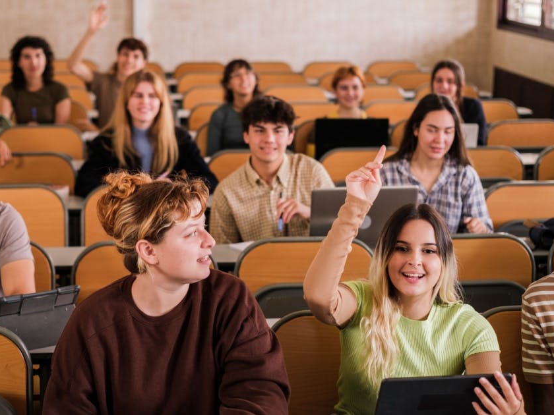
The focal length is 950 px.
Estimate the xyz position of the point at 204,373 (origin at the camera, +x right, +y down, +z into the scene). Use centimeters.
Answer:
(-17, 39, 220)

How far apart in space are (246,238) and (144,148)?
99cm

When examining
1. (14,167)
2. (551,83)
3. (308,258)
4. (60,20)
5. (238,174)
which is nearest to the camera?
(308,258)

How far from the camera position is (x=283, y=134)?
13.2 ft

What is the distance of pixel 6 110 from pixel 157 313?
4487 mm

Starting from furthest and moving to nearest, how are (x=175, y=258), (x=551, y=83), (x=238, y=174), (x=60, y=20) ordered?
(x=60, y=20) > (x=551, y=83) > (x=238, y=174) > (x=175, y=258)

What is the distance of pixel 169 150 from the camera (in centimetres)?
474

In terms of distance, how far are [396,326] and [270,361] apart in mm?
425

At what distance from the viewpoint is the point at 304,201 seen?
4.05m

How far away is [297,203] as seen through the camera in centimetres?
380

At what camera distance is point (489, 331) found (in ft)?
8.17

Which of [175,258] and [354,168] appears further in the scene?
[354,168]

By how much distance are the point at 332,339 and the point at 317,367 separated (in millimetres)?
95

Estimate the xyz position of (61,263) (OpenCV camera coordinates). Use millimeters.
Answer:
(-815, 213, 3568)

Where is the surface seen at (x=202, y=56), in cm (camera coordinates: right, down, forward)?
(-86, -175, 1100)

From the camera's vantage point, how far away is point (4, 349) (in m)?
2.46

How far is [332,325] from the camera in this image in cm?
263

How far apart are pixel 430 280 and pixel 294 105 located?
4.27 m

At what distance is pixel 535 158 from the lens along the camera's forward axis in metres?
5.62

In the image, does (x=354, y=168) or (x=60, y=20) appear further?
(x=60, y=20)

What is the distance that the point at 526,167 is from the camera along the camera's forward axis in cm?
564

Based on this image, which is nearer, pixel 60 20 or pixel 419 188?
pixel 419 188

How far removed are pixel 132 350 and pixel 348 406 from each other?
69 cm
